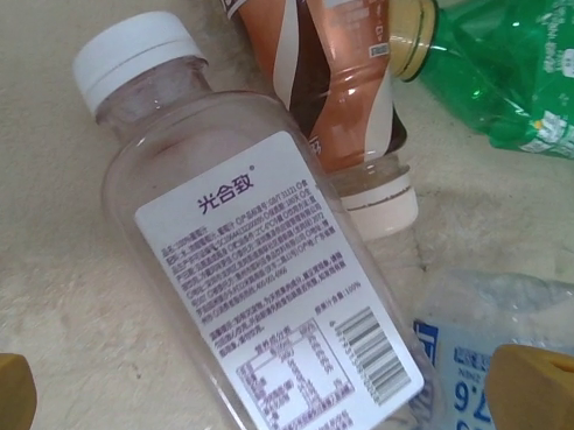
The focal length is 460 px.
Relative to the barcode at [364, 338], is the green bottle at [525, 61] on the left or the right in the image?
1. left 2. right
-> 2. right
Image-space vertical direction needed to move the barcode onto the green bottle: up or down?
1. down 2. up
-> 2. up
